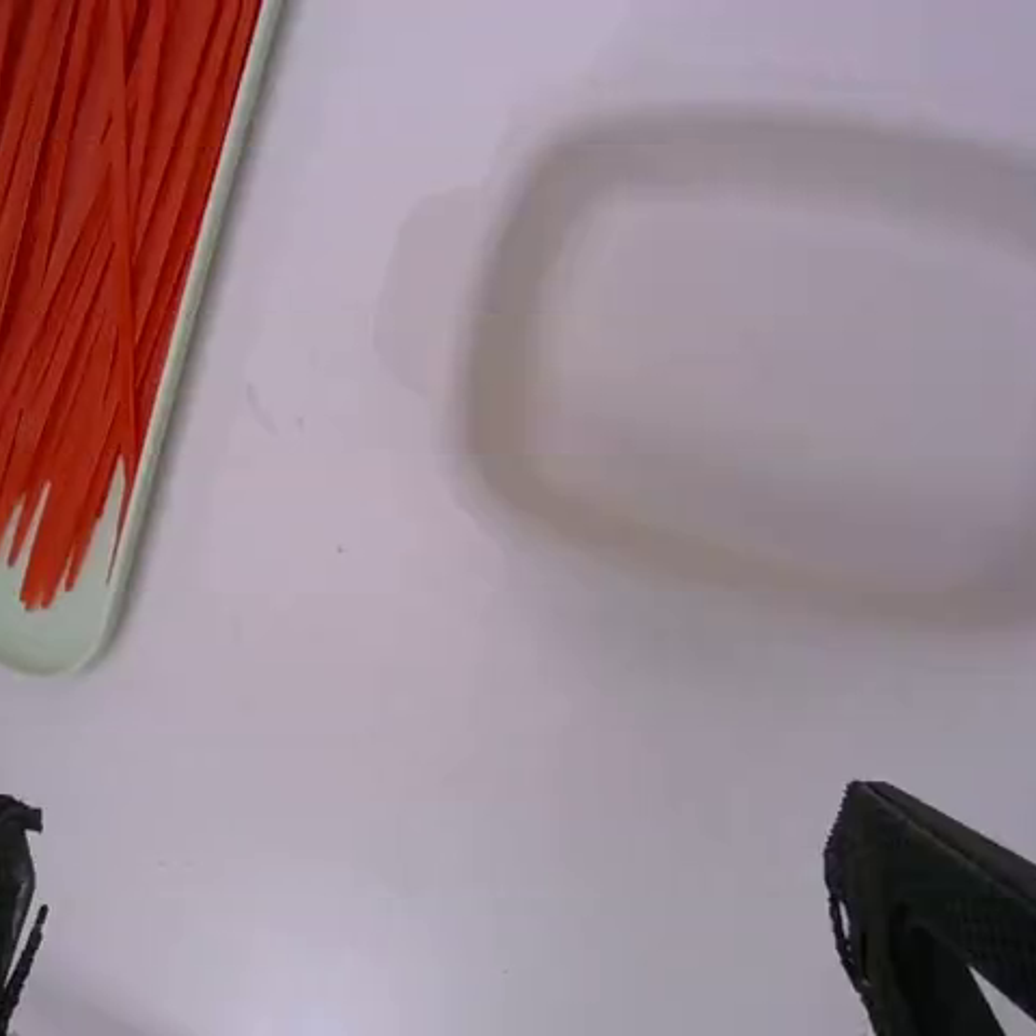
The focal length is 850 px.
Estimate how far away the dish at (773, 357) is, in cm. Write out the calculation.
Real span ≈ 14.5 cm
Edge pixels: (774, 587), (828, 124)
Span in pixels = sqrt((828 - 774)^2 + (587 - 124)^2) = 466 px
Distance from the camera = focal length * real span / span in pixels = 850 * 14.5 / 466 = 26.4 cm
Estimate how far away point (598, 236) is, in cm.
28.0
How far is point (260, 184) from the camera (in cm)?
31.2
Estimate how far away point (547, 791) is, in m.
0.29
